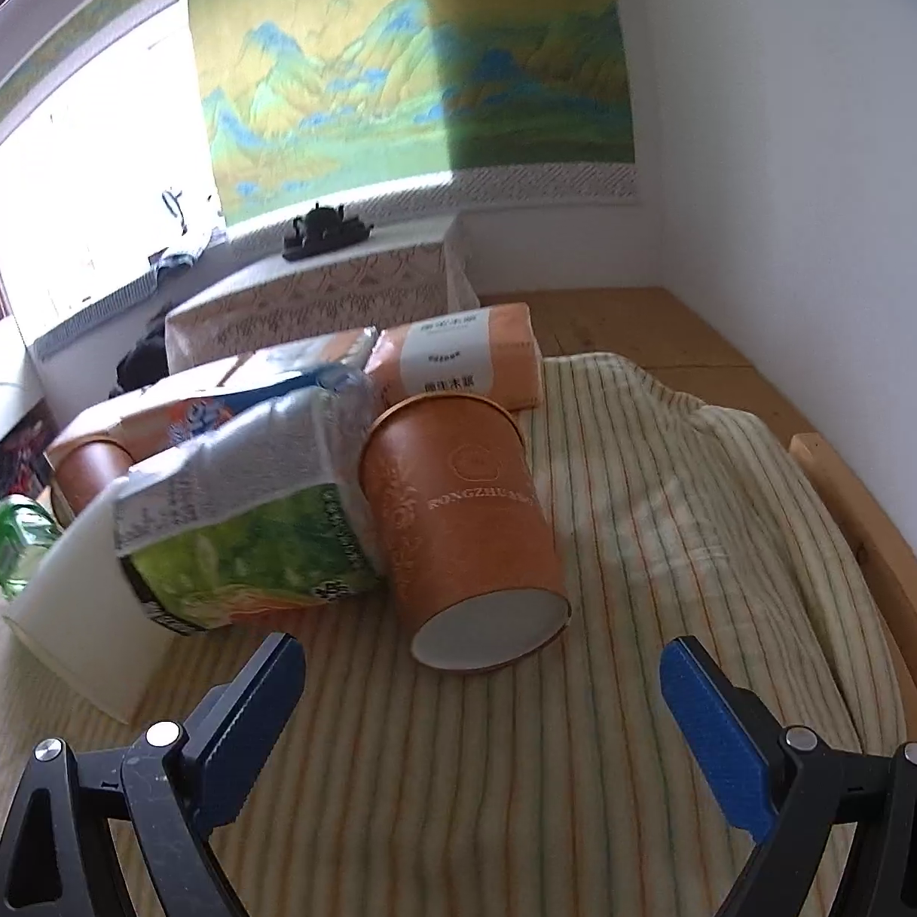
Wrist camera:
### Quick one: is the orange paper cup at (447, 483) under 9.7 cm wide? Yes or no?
Yes.

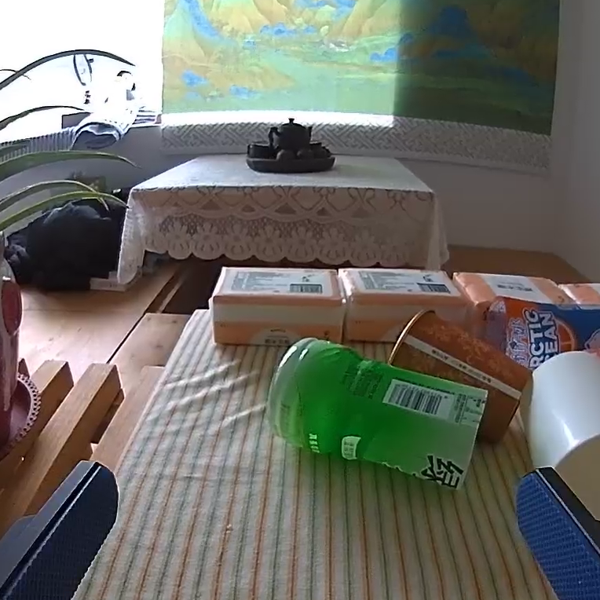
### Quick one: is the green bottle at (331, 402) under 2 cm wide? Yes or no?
No.

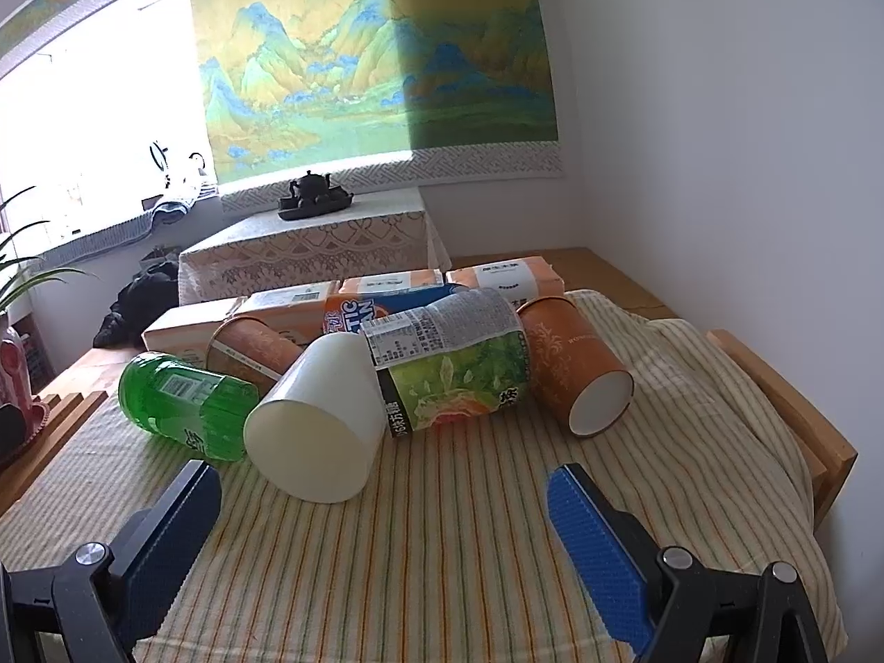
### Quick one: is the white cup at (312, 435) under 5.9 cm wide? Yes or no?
No.

